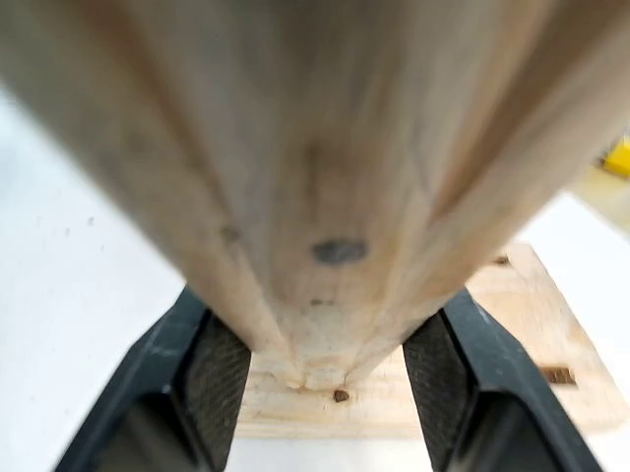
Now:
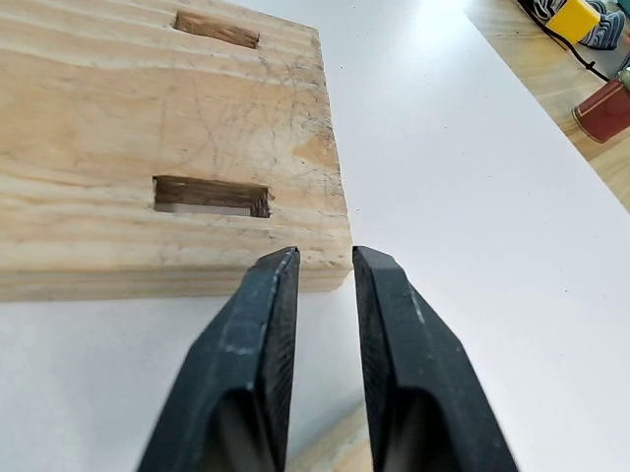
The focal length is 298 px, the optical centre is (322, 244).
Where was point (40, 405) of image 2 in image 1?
out of view
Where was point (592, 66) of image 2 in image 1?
out of view
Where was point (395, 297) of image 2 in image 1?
on the gripper
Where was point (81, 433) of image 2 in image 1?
out of view
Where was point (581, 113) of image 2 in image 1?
out of view
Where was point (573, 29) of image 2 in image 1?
out of view
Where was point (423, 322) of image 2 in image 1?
on the gripper
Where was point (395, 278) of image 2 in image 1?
on the gripper
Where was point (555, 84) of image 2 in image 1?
out of view
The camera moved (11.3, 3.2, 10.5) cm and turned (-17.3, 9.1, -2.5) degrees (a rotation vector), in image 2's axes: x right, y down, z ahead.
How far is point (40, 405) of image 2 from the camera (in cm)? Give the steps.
In image 1: out of view, so can't triangulate
Depth by eye ≈ 8.6 cm
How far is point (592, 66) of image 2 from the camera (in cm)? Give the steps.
In image 1: out of view, so can't triangulate
Depth by eye ≈ 45.1 cm
